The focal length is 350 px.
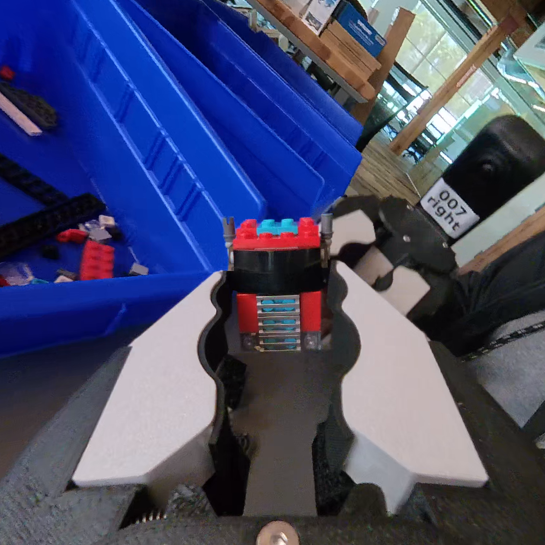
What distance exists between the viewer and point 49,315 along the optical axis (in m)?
0.14

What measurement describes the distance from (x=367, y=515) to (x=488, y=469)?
0.083 feet

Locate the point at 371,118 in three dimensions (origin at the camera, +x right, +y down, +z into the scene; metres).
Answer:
(0.562, -0.846, 2.081)

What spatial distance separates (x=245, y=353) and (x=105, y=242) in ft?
0.40

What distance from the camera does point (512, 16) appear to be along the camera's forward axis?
5.34 metres

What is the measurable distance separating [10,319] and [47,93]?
10.43 inches

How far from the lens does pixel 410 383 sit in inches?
3.10

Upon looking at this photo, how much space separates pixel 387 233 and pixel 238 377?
0.475 feet

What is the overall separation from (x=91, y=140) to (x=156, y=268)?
11.8 centimetres

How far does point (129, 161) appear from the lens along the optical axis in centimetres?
25.0

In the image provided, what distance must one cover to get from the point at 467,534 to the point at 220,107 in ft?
1.01

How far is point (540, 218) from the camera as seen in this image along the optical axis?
3.69 m

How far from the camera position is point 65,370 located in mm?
172

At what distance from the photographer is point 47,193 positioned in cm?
23.9

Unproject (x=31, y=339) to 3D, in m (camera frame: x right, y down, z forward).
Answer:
(-0.097, 0.028, 0.140)

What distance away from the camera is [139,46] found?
243mm

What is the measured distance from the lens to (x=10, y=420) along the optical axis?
5.71 inches

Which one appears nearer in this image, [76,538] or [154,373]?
[76,538]

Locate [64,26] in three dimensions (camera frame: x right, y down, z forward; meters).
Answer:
(-0.159, -0.185, 0.293)

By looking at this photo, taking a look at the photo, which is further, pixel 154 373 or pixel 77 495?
pixel 154 373
